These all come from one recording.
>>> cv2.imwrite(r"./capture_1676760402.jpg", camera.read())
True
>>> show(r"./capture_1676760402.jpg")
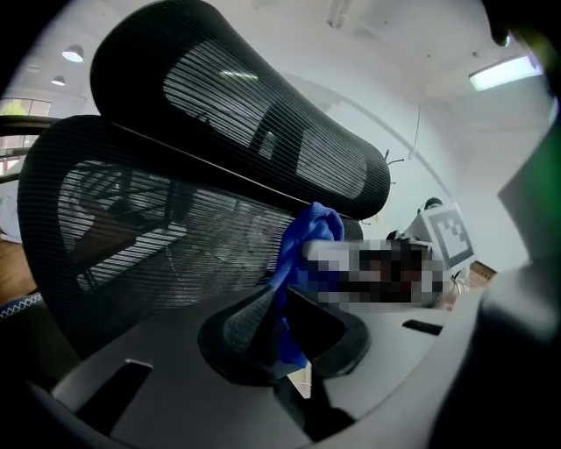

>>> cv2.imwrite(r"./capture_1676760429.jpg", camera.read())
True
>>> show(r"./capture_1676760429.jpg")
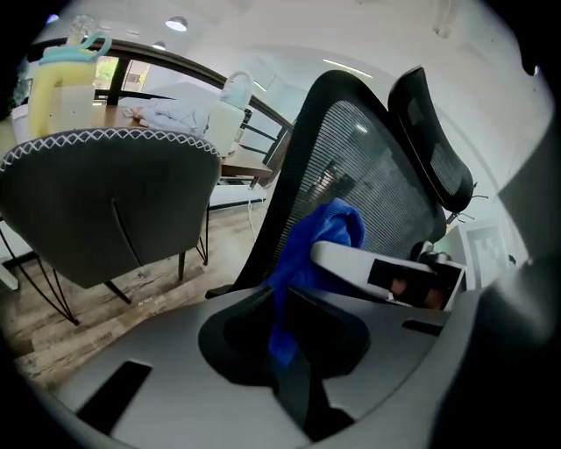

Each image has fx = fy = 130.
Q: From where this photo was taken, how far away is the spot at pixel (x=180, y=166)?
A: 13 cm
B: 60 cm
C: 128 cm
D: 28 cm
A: A
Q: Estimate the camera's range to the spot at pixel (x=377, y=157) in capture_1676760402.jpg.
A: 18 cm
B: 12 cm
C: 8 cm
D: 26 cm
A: A
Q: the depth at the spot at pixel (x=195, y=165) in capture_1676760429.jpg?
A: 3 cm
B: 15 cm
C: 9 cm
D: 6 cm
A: B
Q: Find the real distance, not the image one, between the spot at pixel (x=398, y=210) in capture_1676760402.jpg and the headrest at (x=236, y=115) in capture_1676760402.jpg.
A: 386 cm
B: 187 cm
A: B
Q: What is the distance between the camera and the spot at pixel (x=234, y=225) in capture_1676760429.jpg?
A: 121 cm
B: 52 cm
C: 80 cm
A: A
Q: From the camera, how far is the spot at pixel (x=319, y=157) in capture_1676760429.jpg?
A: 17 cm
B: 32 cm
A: A
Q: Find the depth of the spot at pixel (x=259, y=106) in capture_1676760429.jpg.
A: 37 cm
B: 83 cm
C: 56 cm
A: B
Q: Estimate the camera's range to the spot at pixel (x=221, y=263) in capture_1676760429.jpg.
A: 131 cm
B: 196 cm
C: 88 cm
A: C
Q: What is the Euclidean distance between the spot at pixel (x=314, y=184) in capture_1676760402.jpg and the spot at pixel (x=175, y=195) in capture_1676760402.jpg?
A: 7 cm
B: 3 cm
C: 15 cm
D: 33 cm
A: C
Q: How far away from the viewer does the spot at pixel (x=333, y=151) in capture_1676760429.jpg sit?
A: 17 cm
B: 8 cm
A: A
